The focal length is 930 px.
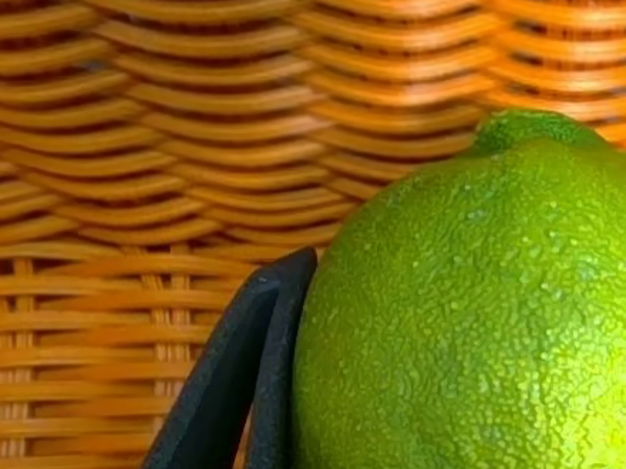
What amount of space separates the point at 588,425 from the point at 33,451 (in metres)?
0.10

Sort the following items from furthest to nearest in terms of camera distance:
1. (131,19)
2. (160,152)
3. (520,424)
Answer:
(160,152), (131,19), (520,424)

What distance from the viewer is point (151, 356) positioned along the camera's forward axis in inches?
6.08

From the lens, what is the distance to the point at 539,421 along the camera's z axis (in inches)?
3.22

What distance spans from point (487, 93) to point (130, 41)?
46 mm

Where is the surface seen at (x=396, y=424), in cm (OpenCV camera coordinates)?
(0.8, 1.8, 8.8)

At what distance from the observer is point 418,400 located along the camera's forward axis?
0.09 metres

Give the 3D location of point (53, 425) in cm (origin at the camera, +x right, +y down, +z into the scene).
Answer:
(-4.0, 3.1, 15.1)

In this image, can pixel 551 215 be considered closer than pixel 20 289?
Yes

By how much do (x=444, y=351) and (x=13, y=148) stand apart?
0.265 ft

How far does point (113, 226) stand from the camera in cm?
15.5

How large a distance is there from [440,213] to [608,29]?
37mm

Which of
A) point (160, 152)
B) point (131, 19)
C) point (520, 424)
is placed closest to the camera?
point (520, 424)

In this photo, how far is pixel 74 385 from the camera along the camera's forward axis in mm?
153

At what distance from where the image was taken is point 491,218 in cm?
9.2

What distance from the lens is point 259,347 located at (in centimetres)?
11.4

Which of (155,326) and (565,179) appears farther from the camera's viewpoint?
(155,326)

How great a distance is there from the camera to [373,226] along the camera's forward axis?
0.336ft

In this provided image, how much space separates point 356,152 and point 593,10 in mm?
40

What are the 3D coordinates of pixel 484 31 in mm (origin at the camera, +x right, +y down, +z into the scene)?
(21, -25, 113)

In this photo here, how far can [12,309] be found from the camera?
0.521ft

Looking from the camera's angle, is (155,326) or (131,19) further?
(155,326)
